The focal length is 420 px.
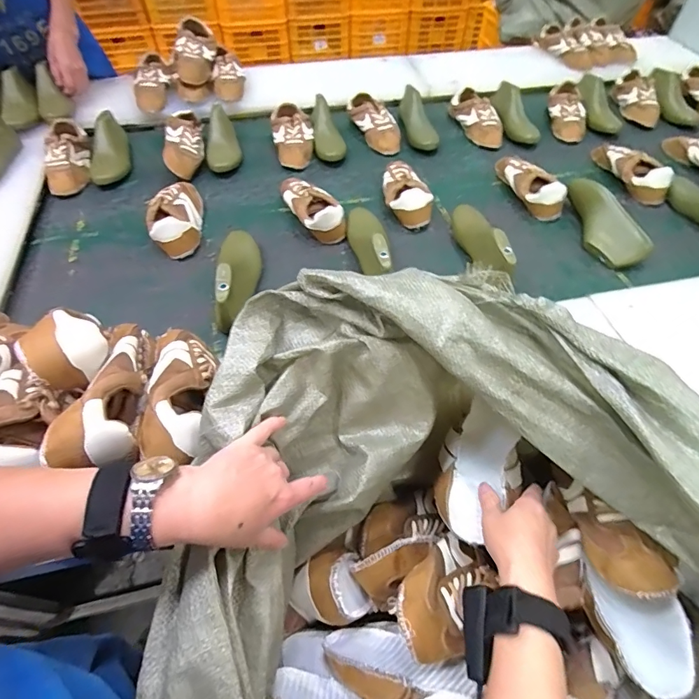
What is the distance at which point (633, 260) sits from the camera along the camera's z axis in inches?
33.85

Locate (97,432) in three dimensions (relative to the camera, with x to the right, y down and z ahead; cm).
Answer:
(-23.5, 7.7, 39.4)

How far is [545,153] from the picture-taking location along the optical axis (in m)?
1.13

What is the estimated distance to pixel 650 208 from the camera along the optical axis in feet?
3.28

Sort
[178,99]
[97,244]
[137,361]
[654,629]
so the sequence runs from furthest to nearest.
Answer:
[178,99] > [97,244] > [137,361] > [654,629]

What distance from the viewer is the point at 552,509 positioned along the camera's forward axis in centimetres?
48.5

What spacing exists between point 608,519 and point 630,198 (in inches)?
35.18

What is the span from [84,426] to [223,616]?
0.693 feet

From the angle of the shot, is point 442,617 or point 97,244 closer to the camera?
point 442,617

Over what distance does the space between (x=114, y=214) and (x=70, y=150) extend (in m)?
0.22

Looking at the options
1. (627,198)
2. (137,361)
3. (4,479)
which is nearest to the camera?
(4,479)

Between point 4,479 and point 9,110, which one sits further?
point 9,110

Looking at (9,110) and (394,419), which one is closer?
(394,419)

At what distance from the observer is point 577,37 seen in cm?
138.3

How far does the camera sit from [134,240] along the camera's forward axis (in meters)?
0.87

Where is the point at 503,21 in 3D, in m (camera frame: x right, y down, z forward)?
(0.590, -1.252, 1.623)

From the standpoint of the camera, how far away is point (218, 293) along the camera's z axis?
0.70 metres

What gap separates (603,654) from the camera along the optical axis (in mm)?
418

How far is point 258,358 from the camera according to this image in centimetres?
39.6

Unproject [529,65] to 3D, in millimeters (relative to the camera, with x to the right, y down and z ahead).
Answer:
(583, -919, 1372)

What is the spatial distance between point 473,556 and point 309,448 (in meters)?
0.23

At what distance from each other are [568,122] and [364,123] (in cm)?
56.8

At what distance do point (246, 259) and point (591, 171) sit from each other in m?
0.90
